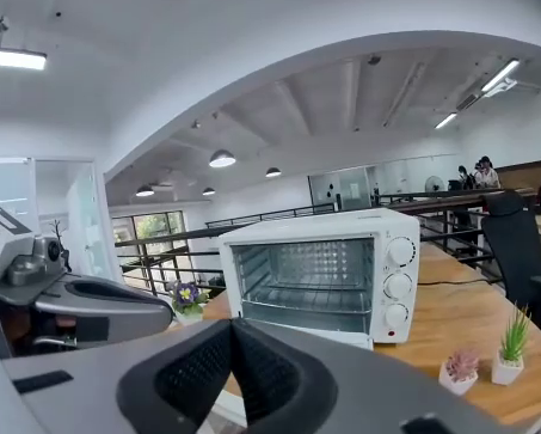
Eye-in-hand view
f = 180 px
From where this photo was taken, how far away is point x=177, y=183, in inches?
About 209.3 in.
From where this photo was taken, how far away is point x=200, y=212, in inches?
About 264.6 in.
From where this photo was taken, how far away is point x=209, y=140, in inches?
About 166.1 in.
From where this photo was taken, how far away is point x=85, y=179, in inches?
About 77.5 in.
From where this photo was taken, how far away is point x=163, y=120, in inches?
About 61.1 in.
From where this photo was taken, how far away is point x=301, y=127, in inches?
About 190.6 in.
